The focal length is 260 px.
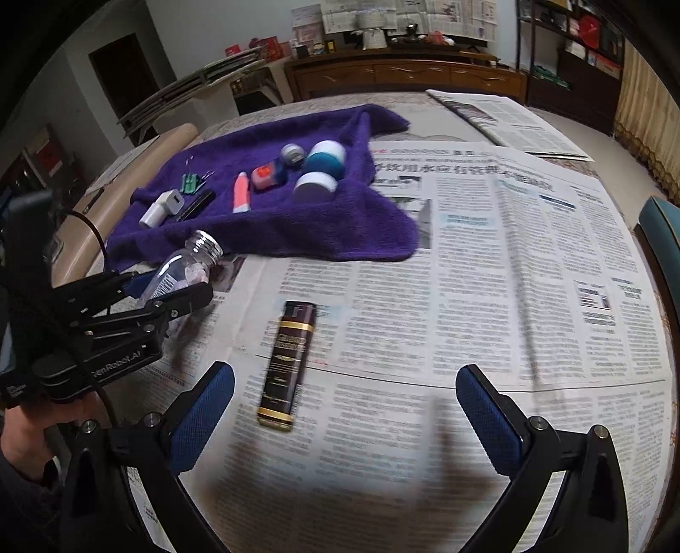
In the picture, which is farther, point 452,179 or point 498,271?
point 452,179

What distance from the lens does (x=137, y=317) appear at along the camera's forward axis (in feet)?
0.379

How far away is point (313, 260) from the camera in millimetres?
196

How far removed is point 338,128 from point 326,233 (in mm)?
202

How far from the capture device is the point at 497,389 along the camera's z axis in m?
0.124

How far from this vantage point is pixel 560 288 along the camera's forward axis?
14.6cm

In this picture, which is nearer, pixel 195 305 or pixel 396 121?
pixel 195 305

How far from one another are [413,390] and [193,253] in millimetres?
178

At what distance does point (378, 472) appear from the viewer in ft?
0.374

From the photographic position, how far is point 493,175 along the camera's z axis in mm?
214

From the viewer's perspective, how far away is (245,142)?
32.3 cm

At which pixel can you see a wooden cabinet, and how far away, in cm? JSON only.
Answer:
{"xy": [404, 77], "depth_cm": 141.0}

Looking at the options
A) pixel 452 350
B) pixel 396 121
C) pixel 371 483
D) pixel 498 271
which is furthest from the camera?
pixel 396 121

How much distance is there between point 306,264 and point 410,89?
203.1 cm

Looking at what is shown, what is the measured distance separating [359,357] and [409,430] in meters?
0.052

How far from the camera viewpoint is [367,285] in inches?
6.99

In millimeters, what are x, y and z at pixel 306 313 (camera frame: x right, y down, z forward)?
(-24, 14, 162)

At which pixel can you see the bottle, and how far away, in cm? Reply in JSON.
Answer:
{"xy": [187, 268], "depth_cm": 16.9}

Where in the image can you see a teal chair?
(661, 230)

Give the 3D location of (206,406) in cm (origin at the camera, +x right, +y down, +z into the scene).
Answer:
(-5.2, 4.3, 8.1)

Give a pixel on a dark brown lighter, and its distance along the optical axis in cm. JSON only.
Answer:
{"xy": [286, 362], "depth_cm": 14.6}
